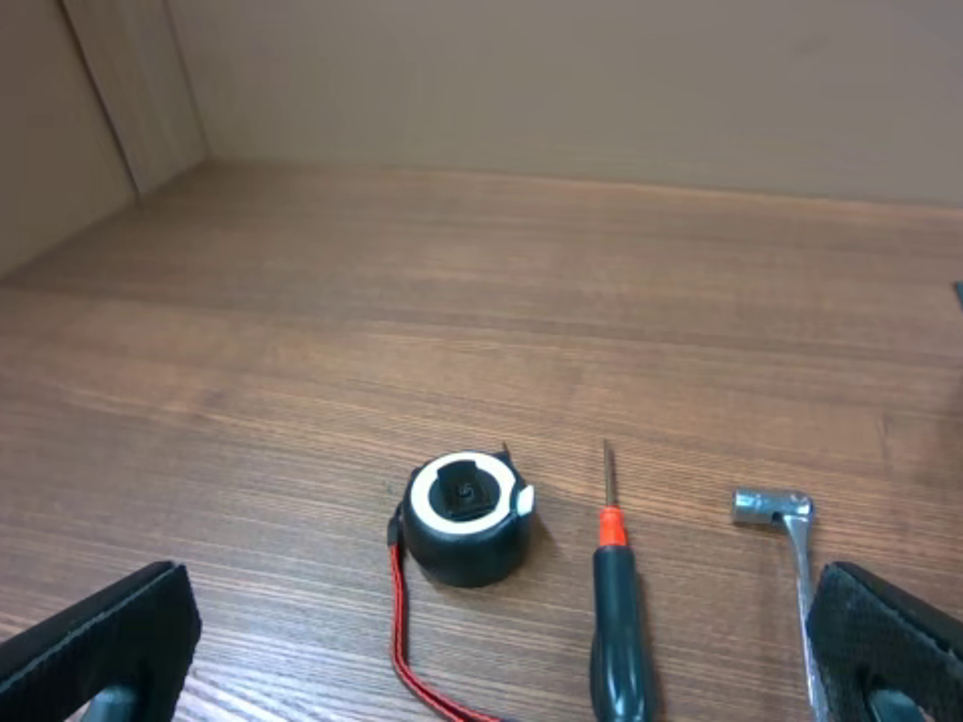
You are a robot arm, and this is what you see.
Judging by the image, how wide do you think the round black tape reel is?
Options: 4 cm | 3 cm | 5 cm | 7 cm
5 cm
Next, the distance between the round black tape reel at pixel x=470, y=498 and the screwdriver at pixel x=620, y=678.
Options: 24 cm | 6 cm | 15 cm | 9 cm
9 cm
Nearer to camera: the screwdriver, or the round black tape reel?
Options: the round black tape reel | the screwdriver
the screwdriver
